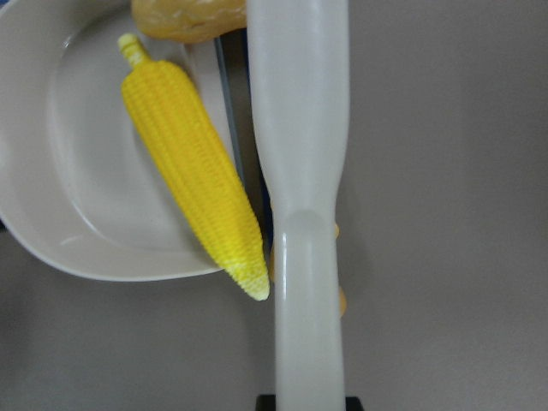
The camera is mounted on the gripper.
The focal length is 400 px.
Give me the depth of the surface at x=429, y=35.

~11.3 in

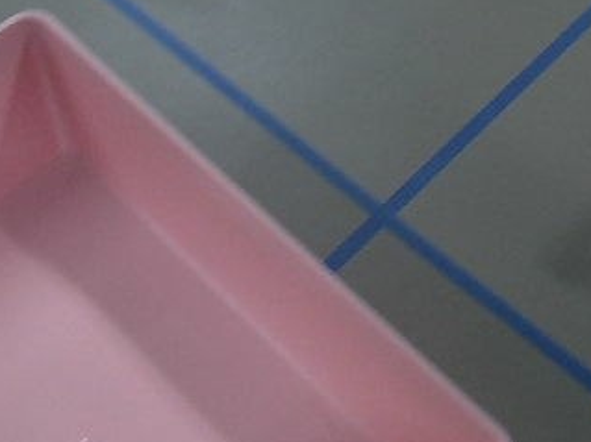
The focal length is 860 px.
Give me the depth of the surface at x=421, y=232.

~19.7 in

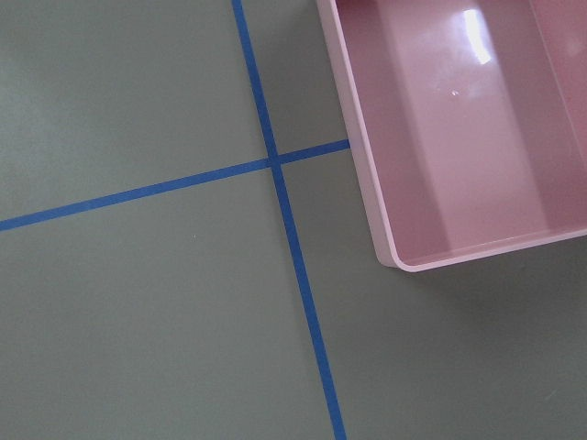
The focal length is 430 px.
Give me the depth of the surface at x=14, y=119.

~17.0 in

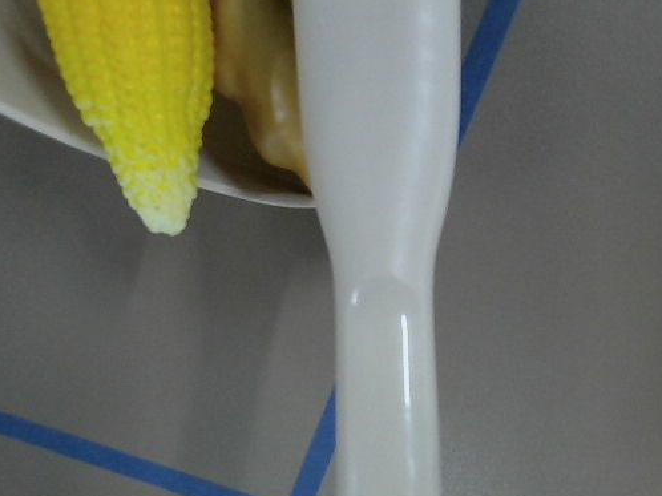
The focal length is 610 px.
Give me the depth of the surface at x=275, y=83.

~6.7 in

